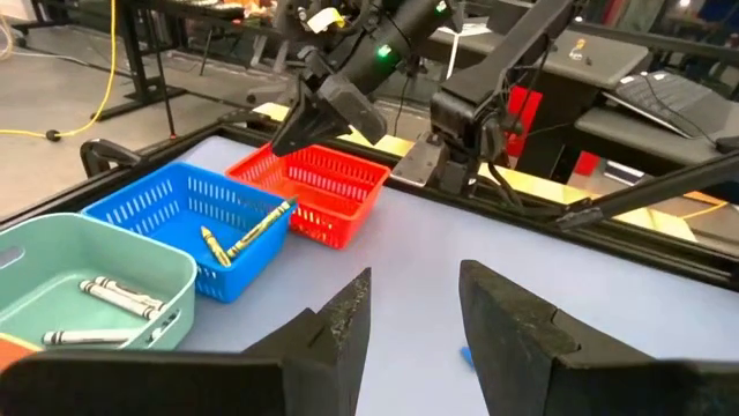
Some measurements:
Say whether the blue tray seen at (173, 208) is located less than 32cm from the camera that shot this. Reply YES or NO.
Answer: NO
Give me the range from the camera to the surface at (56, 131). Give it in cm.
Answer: 211.7
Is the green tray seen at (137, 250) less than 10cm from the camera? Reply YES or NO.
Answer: NO
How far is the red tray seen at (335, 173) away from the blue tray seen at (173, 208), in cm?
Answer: 18.8
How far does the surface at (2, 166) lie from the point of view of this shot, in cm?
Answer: 183.3
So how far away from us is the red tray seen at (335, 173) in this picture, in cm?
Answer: 47.3
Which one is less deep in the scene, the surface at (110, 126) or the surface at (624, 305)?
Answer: surface at (624, 305)
